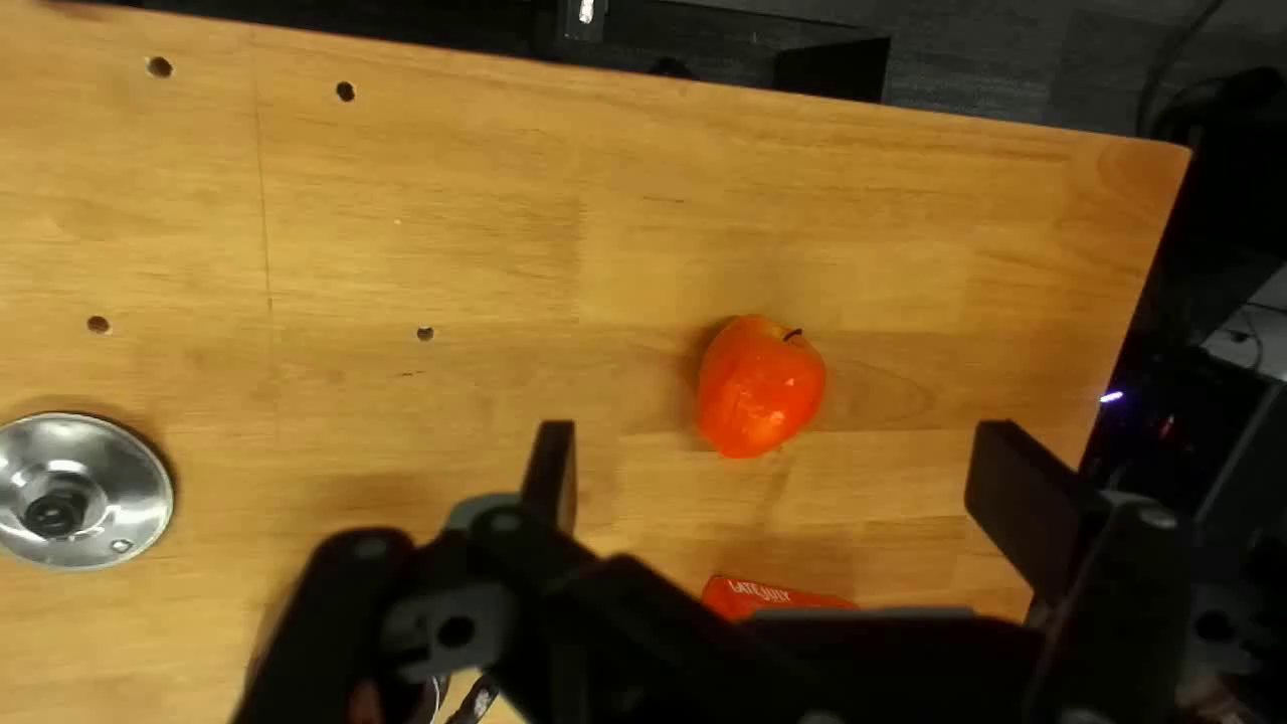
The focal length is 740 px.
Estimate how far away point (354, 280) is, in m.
0.40
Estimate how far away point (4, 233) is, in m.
0.35
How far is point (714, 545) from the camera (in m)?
0.54
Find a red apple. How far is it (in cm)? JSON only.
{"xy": [753, 398], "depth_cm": 42.3}
